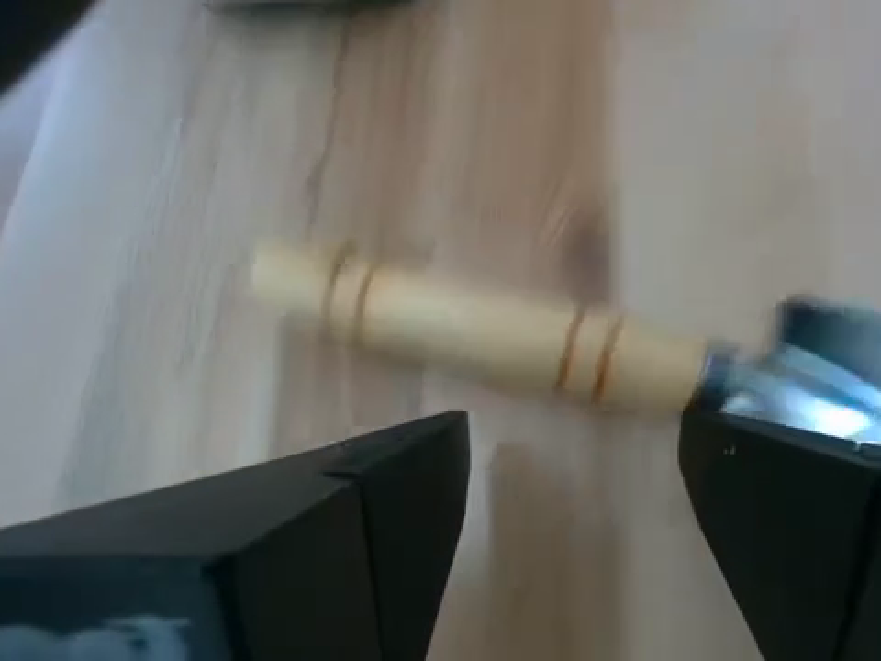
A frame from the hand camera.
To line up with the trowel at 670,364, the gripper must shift right.
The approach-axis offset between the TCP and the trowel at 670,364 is 9 mm.
